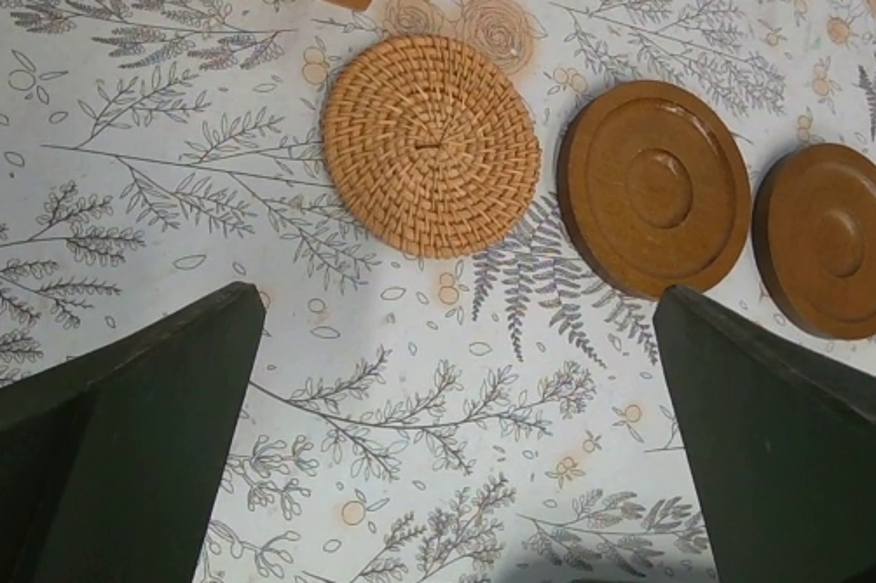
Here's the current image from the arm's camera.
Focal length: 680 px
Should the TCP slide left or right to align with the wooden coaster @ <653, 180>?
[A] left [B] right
B
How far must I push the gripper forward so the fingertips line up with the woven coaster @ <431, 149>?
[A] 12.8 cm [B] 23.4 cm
A
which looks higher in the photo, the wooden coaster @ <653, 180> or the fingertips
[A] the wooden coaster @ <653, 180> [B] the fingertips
A
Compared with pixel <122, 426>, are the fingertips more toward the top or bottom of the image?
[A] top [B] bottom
A
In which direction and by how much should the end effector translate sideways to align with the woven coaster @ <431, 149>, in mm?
14 mm left
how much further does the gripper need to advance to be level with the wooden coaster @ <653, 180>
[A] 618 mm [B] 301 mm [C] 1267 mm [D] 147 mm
D
